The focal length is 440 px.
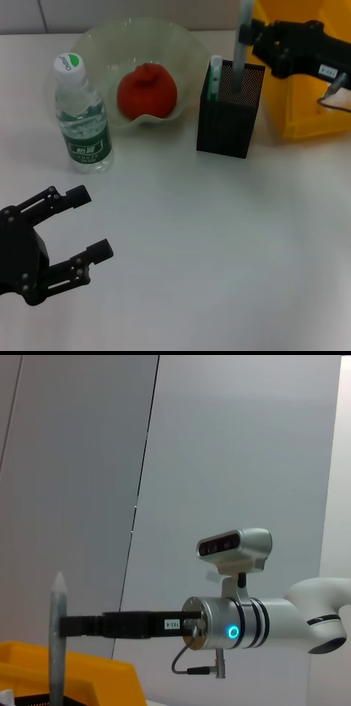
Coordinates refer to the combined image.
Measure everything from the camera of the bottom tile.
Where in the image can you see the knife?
[57,642]

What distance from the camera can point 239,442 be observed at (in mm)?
945

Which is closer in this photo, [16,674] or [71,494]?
[16,674]

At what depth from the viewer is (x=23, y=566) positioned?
0.68m

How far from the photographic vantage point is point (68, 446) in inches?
29.75

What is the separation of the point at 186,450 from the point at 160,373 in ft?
0.65

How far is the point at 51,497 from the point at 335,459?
1.85 metres

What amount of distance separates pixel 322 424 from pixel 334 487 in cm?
143.7

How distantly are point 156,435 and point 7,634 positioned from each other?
21.33 inches

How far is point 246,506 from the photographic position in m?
0.92

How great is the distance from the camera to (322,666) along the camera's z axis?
245.3 centimetres

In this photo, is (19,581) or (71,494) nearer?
(19,581)

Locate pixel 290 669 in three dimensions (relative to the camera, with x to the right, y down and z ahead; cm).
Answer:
(21.6, 26.3, 84.7)

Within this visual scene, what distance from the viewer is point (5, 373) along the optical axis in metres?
0.62

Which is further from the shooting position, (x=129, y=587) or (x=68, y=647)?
(x=129, y=587)

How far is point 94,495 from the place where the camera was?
2.761ft

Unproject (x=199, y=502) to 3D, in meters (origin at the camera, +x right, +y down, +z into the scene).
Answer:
(0.051, -0.060, 0.950)

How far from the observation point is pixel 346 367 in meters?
2.08
